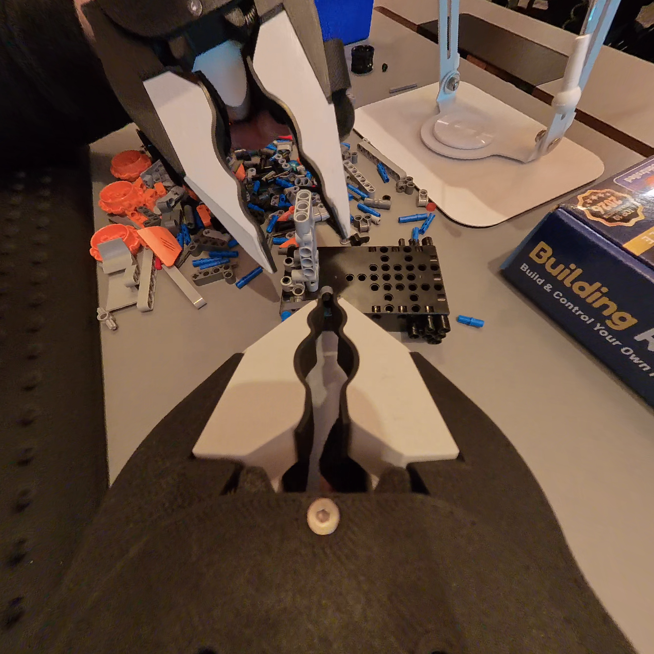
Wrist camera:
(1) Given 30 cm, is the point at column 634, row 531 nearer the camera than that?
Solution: Yes.
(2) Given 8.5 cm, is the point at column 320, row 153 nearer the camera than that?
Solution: No.
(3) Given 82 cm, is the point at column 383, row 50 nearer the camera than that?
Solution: Yes.
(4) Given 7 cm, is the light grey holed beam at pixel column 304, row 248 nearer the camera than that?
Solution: No.
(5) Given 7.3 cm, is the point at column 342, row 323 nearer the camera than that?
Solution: No.
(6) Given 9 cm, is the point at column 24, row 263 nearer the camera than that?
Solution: No.
